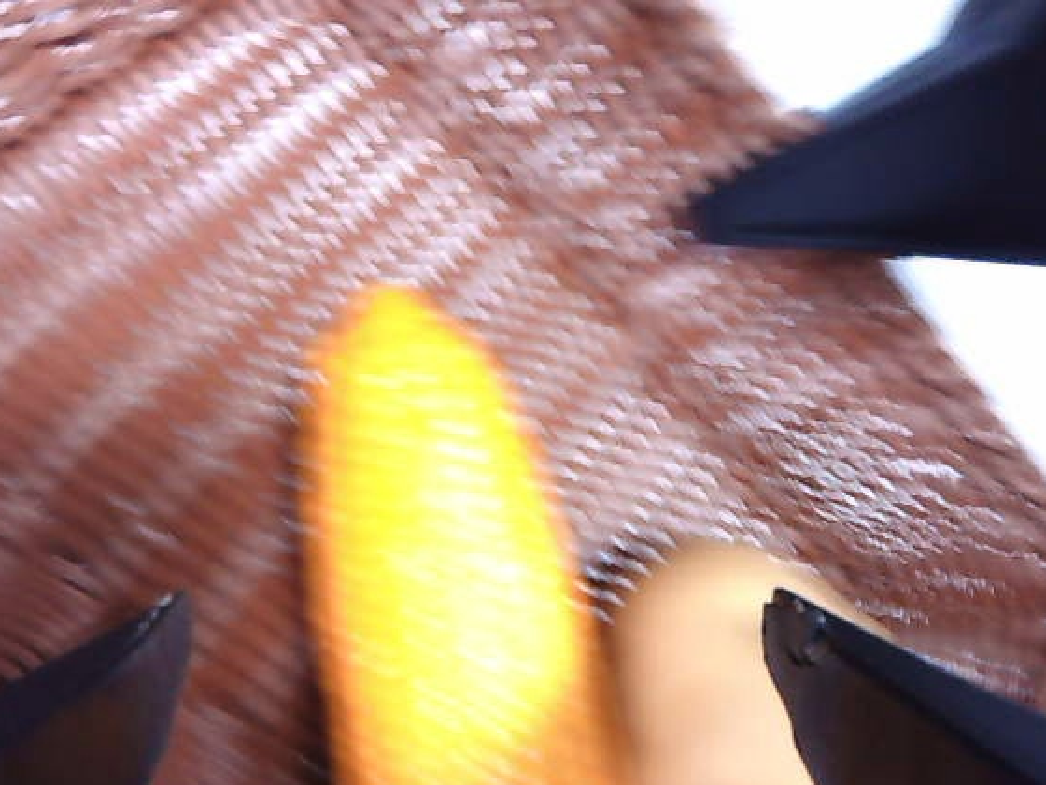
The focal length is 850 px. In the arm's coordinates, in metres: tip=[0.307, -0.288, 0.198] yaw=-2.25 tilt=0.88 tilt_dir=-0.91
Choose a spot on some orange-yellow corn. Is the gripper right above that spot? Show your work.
Orange-yellow corn: pixel (456, 640)
Where the gripper would land: (415, 692)
Error right in the picture: about 0.007 m
Error up in the picture: about 0.010 m
Picture right, in the arm's axes = (cos(yaw), sin(yaw)) = (cos(-2.25), sin(-2.25)) = (-0.628, -0.778)
Picture up, in the arm's axes = (-sin(yaw), cos(yaw)) = (0.778, -0.628)
Move = error right * picture right + error up * picture up = 0.007 * (-0.628, -0.778) + 0.010 * (0.778, -0.628) = (0.003, -0.012) m
New position = tip + move = (0.307, -0.288) + (0.003, -0.012) = (0.310, -0.300) m
Distance to move = sqrt(0.003^2 + (-0.012)^2) = 0.012 m
Lined up (within 0.02 m)? 0.012 < 0.02, so yes
